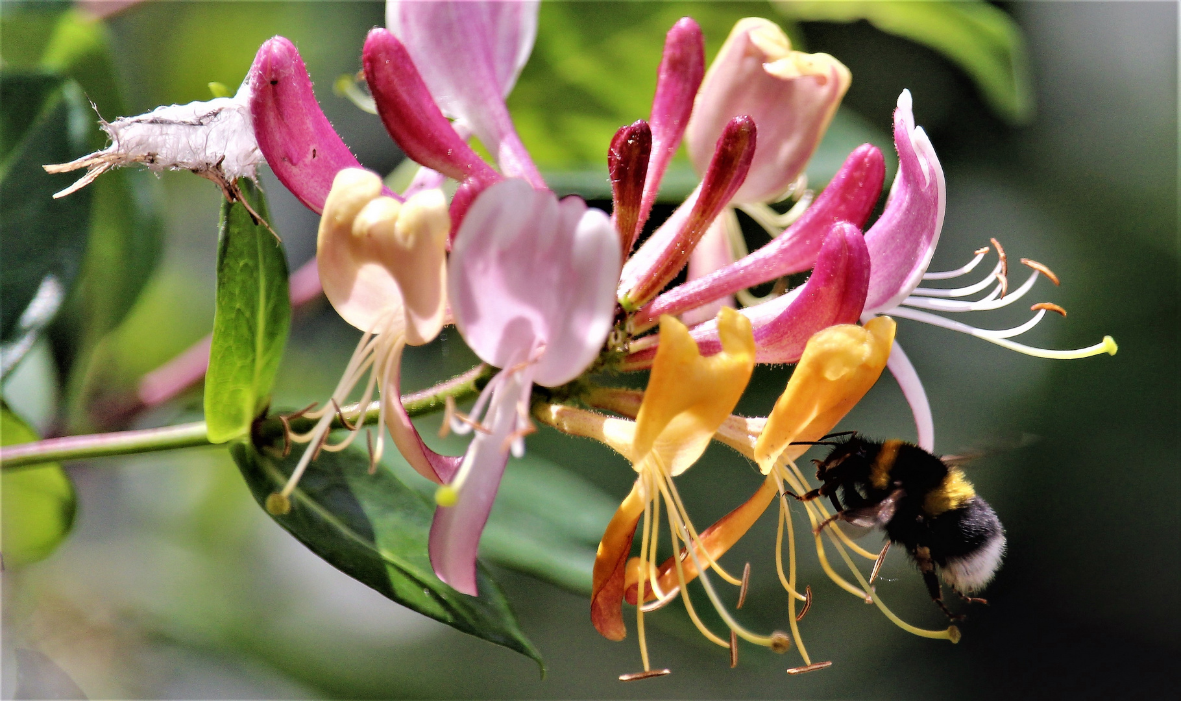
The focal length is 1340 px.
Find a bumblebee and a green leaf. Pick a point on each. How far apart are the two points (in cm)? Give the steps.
Bumblebee: at (913, 509), depth ≈ 9.7 cm
Green leaf: at (377, 538), depth ≈ 8.7 cm
Offset across the image ≈ 3.7 cm
Depth offset = 9.7 - 8.7 = 1.0 cm
Distance = √(offset across the image² + depth offset²) = √(3.7² + 1.0²) = 3.8 cm
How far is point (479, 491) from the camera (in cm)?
7.5
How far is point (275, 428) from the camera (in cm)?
8.9
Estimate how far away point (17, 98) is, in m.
0.105
